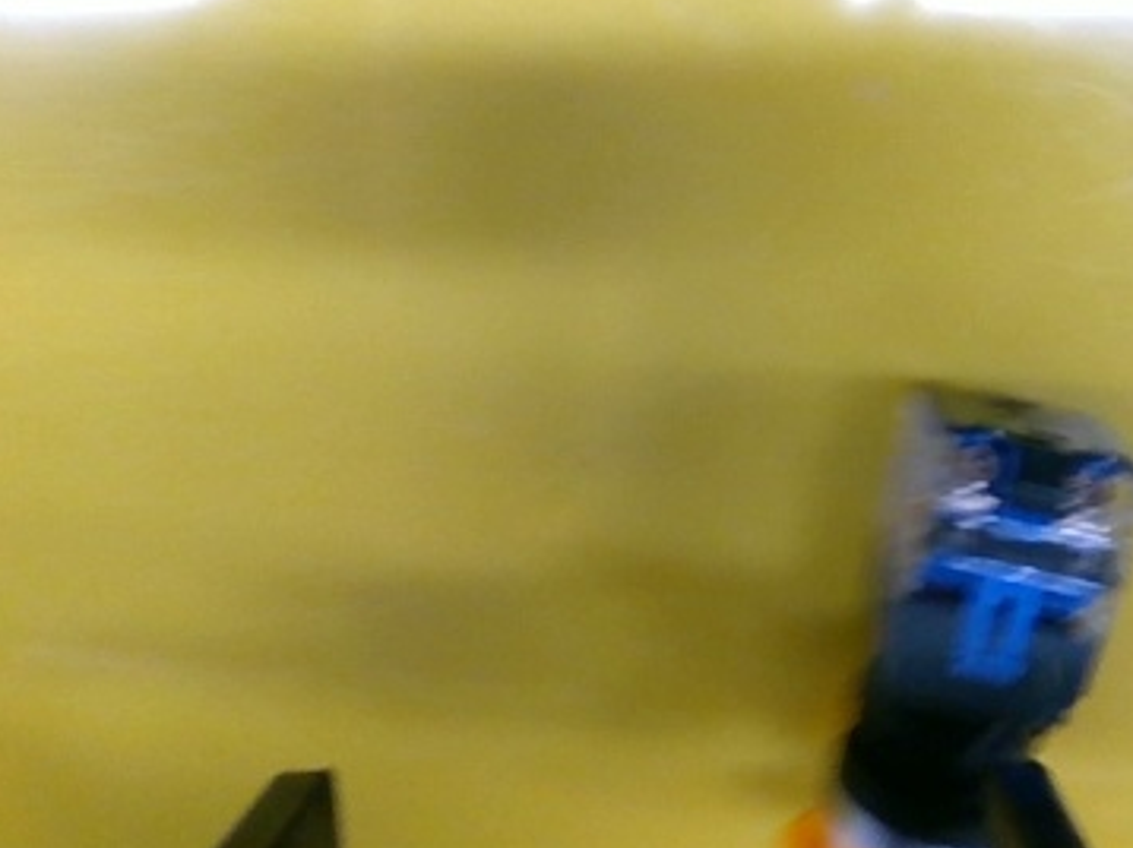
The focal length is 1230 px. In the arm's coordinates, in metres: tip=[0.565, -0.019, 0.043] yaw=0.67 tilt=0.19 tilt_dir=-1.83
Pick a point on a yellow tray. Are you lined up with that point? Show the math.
Yellow tray: pixel (390, 109)
Spot straight below the gripper: (721, 645)
Offset right in the picture ≈ -0.052 m
Offset up in the picture ≈ 0.090 m
Picture right, in the arm's axes = (cos(yaw), sin(yaw)) = (cos(0.67), sin(0.67)) = (0.784, 0.621)
Picture up, in the arm's axes = (-sin(yaw), cos(yaw)) = (-0.621, 0.784)
Move = offset right * picture right + offset up * picture up = -0.052 * (0.784, 0.621) + 0.090 * (-0.621, 0.784) = (-0.097, 0.038) m
Target = tip + move = (0.565, -0.019) + (-0.097, 0.038) = (0.468, 0.019) m
Distance to move = sqrt((-0.097)^2 + 0.038^2) = 0.104 m
Lined up (within 0.02 m)? 0.104 >= 0.02, so no
